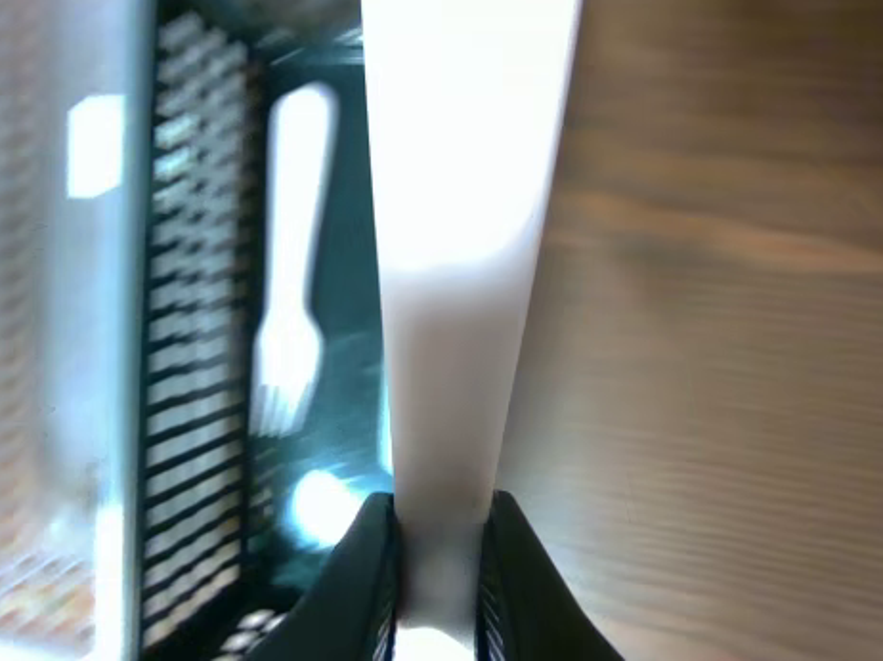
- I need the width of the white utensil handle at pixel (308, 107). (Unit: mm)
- 25 mm
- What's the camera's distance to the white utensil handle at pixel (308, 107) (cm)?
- 28.1 cm
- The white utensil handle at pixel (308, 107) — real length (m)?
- 0.101 m
